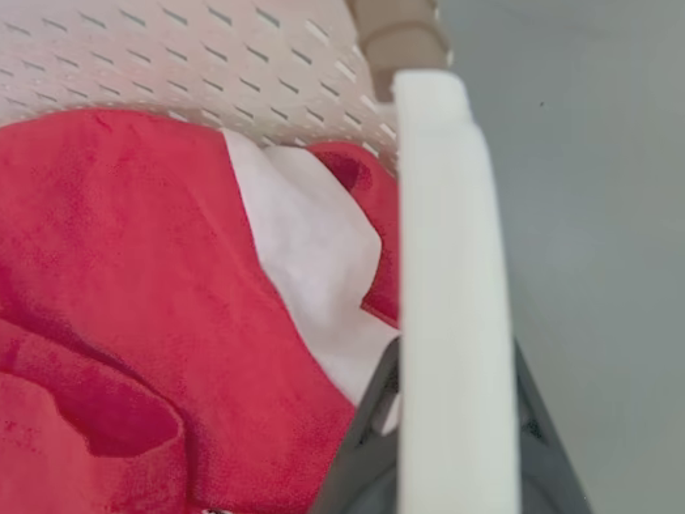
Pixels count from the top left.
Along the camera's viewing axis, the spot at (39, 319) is 19.4 cm out.
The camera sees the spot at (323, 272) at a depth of 17.1 cm.
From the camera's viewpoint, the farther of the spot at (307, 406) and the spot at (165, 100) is the spot at (165, 100).
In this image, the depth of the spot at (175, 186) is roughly 18.2 cm.
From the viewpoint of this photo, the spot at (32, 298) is 19.5 cm away.
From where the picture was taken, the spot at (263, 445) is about 17.3 cm away.
